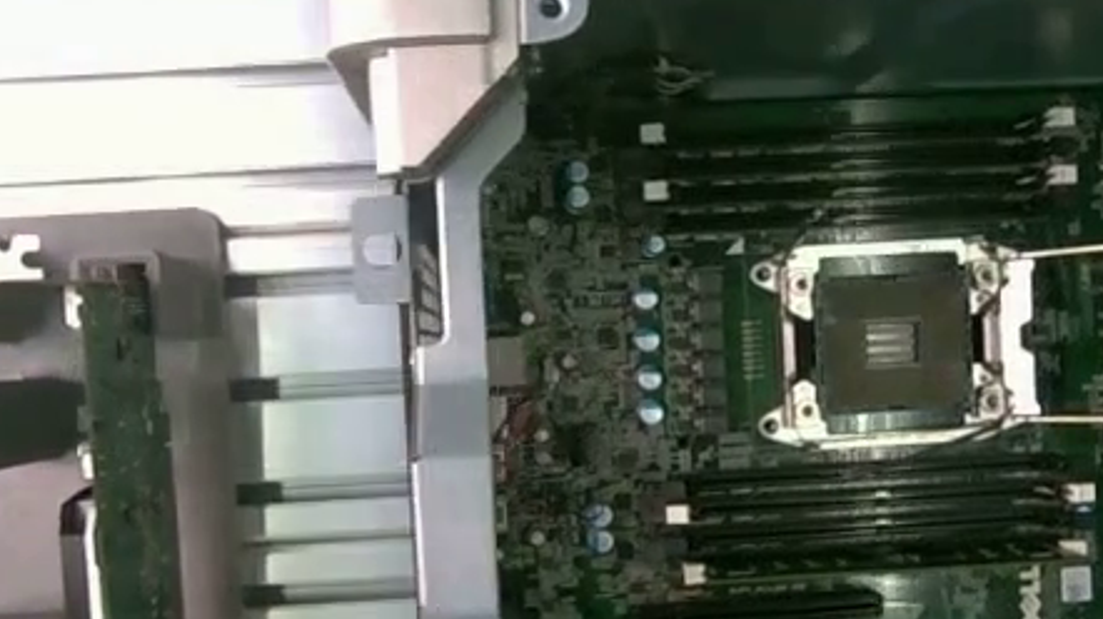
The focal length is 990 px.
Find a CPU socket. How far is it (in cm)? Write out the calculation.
Position in the image: (904, 333)
Opposite edges: (782, 348), (1022, 337)
Span in pixels = √((1022 - 782)² + (348 - 337)²) = 240 px
Physical span ≈ 8.7 cm
Distance from the camera = focal length · physical span / span in pixels = 990 · 8.7 / 240 = 35.9 cm
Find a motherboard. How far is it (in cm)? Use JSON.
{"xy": [872, 383], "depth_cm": 36.2}
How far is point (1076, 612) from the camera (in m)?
0.37
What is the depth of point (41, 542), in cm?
37.0
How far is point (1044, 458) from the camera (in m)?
0.36
